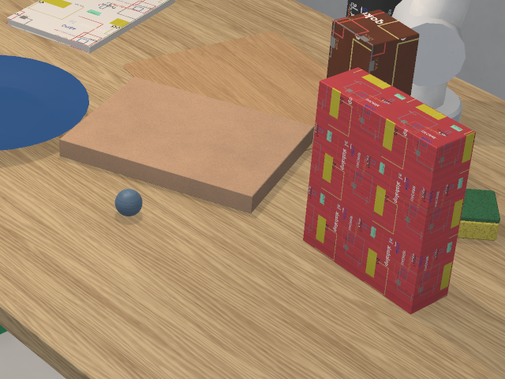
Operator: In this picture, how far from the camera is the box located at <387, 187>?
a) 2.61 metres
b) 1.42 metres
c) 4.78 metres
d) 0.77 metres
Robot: b
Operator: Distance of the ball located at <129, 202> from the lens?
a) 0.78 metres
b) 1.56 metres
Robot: b
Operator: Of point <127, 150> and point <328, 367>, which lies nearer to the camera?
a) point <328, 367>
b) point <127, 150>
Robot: a
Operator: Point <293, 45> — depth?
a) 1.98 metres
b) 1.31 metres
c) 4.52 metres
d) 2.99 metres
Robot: a
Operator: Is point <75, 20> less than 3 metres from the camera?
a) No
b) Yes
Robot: b
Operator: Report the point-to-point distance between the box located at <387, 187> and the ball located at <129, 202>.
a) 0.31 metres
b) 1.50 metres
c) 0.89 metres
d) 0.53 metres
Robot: a
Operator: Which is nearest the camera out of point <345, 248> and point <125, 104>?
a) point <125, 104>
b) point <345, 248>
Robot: b
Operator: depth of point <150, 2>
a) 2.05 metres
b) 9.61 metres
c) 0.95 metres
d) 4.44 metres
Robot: a
